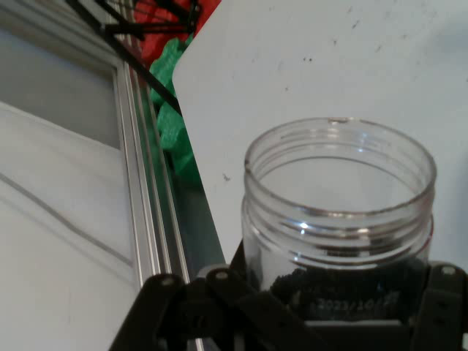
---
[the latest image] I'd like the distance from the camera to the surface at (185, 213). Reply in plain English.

The distance between the camera and the surface at (185, 213) comes out to 33.4 inches.

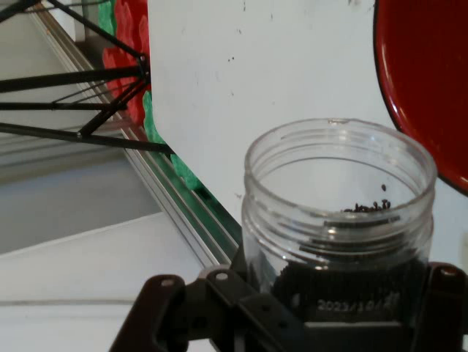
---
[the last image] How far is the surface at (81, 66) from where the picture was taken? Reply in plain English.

The depth of the surface at (81, 66) is 57.8 inches.

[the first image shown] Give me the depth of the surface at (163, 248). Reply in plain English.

In camera coordinates, the surface at (163, 248) has a depth of 25.1 inches.

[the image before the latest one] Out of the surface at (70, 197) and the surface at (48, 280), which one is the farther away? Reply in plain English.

Of the pair the surface at (70, 197) and the surface at (48, 280), the one farther out is the surface at (70, 197).

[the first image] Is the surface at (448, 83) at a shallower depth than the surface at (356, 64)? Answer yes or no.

yes

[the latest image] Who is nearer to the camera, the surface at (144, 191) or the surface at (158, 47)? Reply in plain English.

In the comparison between the surface at (144, 191) and the surface at (158, 47), the closer to the camera is the surface at (158, 47).

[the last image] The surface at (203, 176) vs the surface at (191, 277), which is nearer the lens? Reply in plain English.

Of the surface at (203, 176) and the surface at (191, 277), the camera is closer to the surface at (203, 176).

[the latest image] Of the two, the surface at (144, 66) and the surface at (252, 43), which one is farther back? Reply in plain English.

Of the surface at (144, 66) and the surface at (252, 43), the more remote from the camera is the surface at (144, 66).

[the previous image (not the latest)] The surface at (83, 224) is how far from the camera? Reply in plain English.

The scene depth at the surface at (83, 224) is 27.2 inches.

